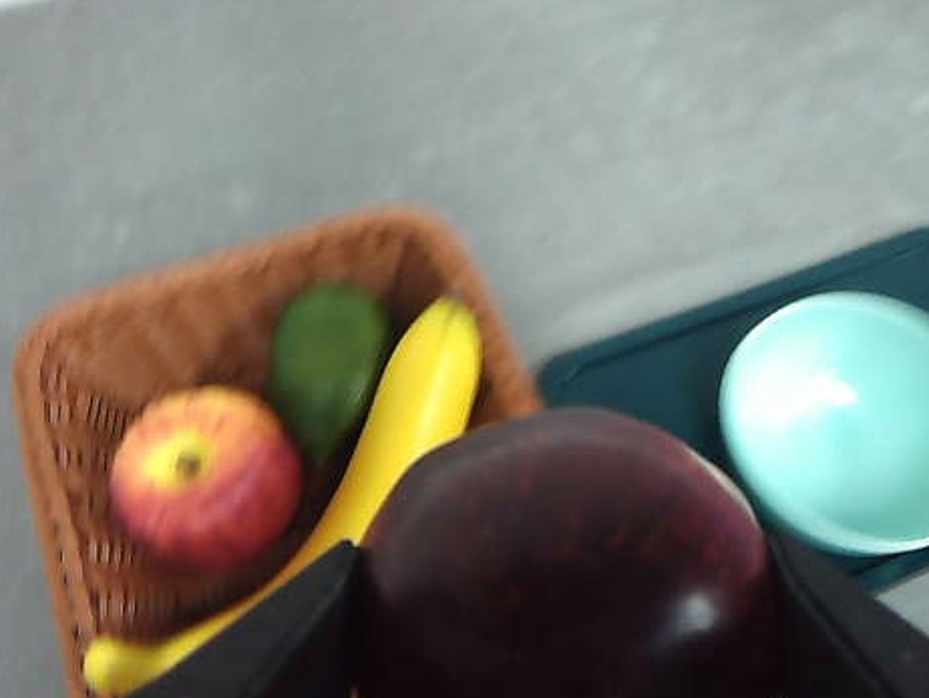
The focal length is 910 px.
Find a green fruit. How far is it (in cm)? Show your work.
Location: (326, 365)
Edge pixels: (294, 437), (352, 287)
Size in pixels = sqrt((352 - 294)^2 + (437 - 287)^2) = 161 px
Physical size: about 7.0 cm
Distance from the camera = focal length * physical size / size in pixels = 910 * 7.0 / 161 = 39.6 cm
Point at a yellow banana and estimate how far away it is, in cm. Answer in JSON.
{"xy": [403, 413], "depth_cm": 37.6}
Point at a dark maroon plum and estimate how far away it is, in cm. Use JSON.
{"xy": [572, 620], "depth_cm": 9.5}
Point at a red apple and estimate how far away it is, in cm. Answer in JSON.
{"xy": [204, 473], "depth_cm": 34.8}
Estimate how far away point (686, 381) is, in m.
0.47
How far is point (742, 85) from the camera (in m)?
0.57
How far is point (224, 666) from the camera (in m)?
0.09
